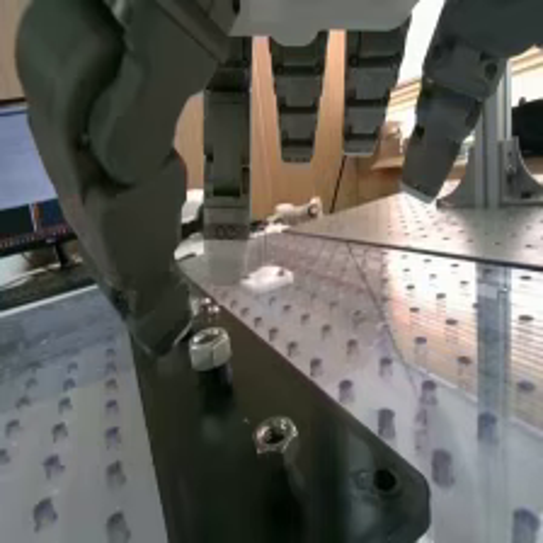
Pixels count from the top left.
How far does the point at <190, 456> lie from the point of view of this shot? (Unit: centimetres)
I'd say 12.1 centimetres.
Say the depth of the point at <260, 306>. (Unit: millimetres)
263 millimetres from the camera.
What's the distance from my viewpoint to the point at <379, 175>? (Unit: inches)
Somewhere near 125.1 inches.
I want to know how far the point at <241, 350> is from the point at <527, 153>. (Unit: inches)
About 92.0 inches, straight-line.
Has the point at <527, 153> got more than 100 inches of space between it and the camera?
No
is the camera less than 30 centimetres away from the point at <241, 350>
Yes
